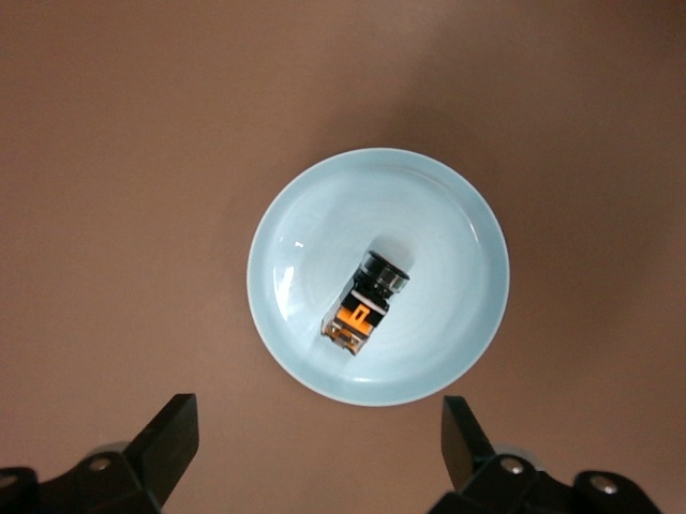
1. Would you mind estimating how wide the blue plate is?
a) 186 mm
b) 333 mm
a
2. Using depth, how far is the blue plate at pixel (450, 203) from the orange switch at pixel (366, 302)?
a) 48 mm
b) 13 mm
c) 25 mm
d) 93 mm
d
